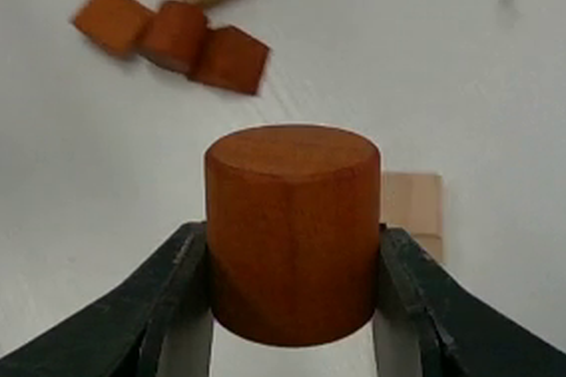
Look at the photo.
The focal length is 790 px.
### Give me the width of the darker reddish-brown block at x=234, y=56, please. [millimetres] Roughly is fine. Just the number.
32

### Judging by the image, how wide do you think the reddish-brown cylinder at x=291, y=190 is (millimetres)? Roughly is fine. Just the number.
27

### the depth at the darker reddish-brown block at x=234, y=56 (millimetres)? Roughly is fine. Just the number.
409

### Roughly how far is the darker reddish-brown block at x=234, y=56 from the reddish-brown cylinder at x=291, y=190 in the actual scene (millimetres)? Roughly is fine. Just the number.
297

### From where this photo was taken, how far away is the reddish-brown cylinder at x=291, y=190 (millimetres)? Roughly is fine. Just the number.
117

